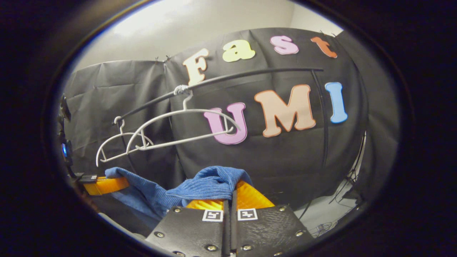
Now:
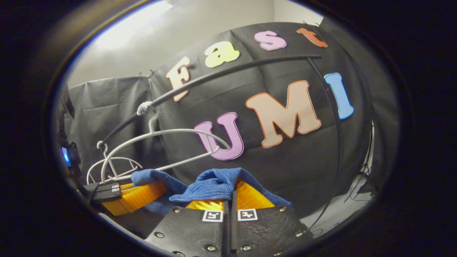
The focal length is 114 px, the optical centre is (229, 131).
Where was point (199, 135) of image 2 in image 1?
[209, 119]
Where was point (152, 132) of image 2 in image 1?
[185, 109]
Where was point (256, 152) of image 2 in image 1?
[257, 140]
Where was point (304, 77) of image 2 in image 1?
[307, 82]
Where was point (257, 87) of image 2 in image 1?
[266, 85]
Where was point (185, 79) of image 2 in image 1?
[202, 68]
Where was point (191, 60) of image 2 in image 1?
[209, 53]
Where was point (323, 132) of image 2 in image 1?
[316, 131]
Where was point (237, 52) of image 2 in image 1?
[253, 51]
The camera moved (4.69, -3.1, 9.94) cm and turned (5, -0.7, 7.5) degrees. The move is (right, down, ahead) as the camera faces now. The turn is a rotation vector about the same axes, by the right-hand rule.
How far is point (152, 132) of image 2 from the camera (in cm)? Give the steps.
In image 1: (185, 109)
Lens distortion: too large to triangulate
Depth by eye ≈ 23.5 cm
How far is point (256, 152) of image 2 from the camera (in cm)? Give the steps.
In image 1: (257, 140)
Lens distortion: small
Corrected for the turn = (257, 140) rotated by (-5, 0.7, -7.5) degrees = (260, 146)
Disparity in y = 146 − 152 = -6 px, too small to triangulate
Depth by eye ≈ 60.7 cm
